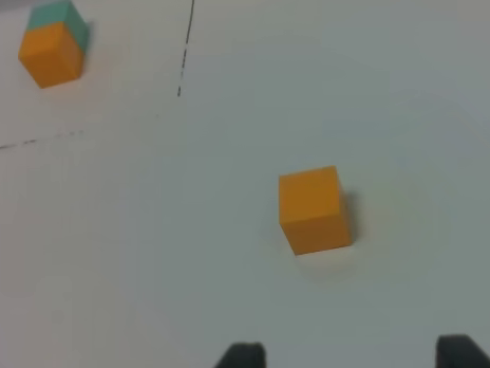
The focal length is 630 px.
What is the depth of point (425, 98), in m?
0.499
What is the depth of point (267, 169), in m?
0.493
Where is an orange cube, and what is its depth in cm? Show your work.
Pixel: (314, 213)
Endpoints: (304, 171), (320, 250)
Apparent span = √((320 - 304)² + (250 - 171)²) = 81 px
Real span ≈ 5.4 cm
Depth = focal length · real span / apparent span = 630 · 5.4 / 81 = 42.0 cm
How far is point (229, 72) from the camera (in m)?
0.575
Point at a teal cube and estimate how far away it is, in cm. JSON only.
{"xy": [62, 11], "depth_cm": 62.7}
